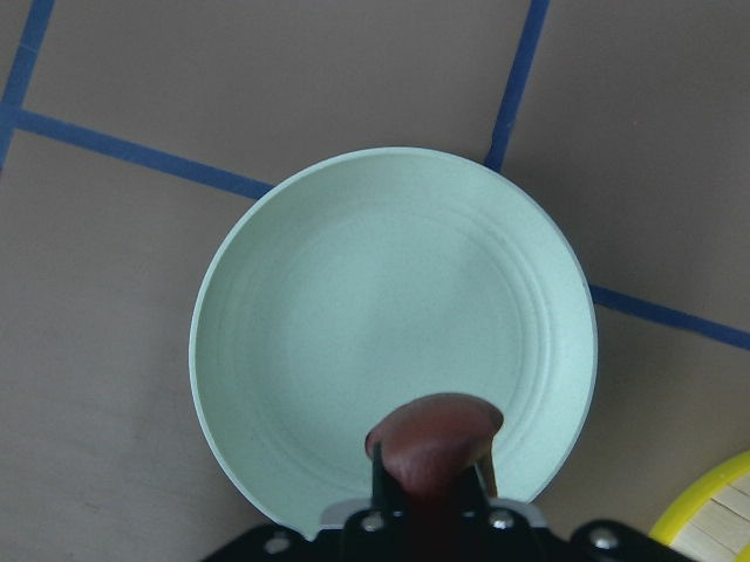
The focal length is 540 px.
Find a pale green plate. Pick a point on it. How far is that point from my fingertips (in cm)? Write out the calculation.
Where the fingertips would meet: pixel (420, 477), depth: about 16.0 cm
Pale green plate: pixel (394, 275), depth: about 28.1 cm
Forward = object depth - fingertip depth = 28.1 - 16.0 = 12.1 cm
Right of the fingertips: about -0.4 cm
Down from the fingertips: about -6.1 cm
Total distance = sqrt(forward^2 + right^2 + down^2) = sqrt(12.1^2 + (-0.4)^2 + (-6.1)^2) = 13.6 cm
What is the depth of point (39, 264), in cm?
26.7
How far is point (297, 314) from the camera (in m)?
0.276
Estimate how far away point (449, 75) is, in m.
0.286
